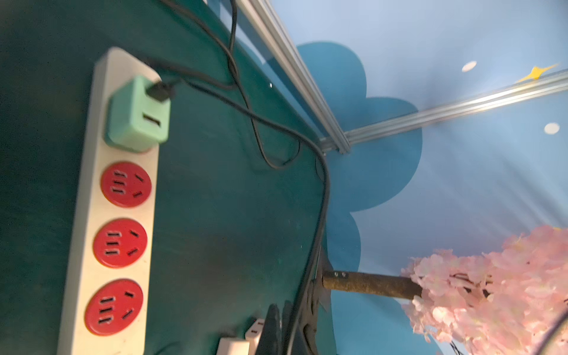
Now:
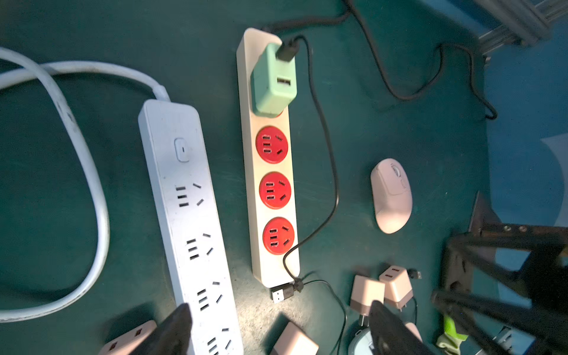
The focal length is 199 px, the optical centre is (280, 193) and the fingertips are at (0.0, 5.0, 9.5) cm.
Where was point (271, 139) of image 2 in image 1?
[127, 177]
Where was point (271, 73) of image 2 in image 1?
[135, 105]
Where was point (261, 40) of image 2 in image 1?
[130, 66]
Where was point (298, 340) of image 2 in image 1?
out of view
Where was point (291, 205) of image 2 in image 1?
[145, 263]
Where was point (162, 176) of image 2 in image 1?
out of view
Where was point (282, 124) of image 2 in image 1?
[147, 163]
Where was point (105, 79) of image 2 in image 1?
out of view
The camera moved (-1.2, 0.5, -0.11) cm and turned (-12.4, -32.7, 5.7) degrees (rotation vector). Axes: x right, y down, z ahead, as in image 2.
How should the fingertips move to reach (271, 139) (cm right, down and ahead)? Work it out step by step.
In image 1: (127, 177)
Lens distortion: small
Without the rotation = (127, 177) rotated by (12.4, 32.7, -5.7) degrees = (259, 147)
Parallax in x = 259 − 271 = -12 px
Pixels from centre = 259 − 280 = -21 px
Depth = (focal length × move right − pixels from centre × move ahead) / parallax = (199 × (-1.2) − (-21) × (-0.11)) / (-12) = (-238.8 − 2.31) / (-12) = -241.11 / (-12) = 20.1 cm
Right of the camera ≈ -0.9 cm
Down from the camera ≈ -5.1 cm
From the fingertips = (right, down, depth) − fingertips = (-0.9, -5.1, 20.1) − (0.0, 5.0, 9.5) = (-0.9, -10.1, 10.6) cm
Between the fingers? no
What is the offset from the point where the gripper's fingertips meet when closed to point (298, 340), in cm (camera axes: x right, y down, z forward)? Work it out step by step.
In image 1: out of view, so can't triangulate
Estimated depth ≈ 21.7 cm
Right of the camera ≈ 2.0 cm
Down from the camera ≈ 15.0 cm
From the fingertips = (right, down, depth) − fingertips = (2.0, 15.0, 21.7) − (0.0, 5.0, 9.5) = (2.0, 10.0, 12.2) cm
Between the fingers? no
